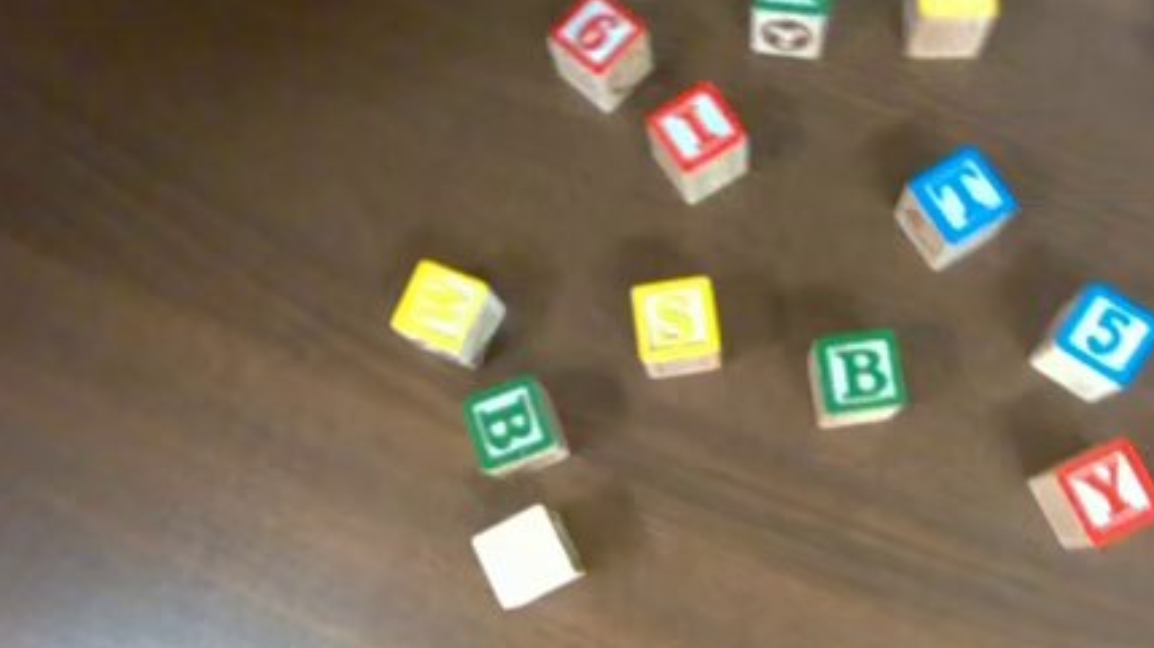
The green-lettered cube at (x=512, y=423) has a width of 0.03m.
The width of the yellow-faced cube at (x=668, y=302) is 0.03m.
A straight line from the yellow-faced cube at (x=668, y=302) to the green-lettered cube at (x=512, y=423) would be 0.08m long.
For the blue-lettered cube at (x=956, y=208), the width is 0.04m.
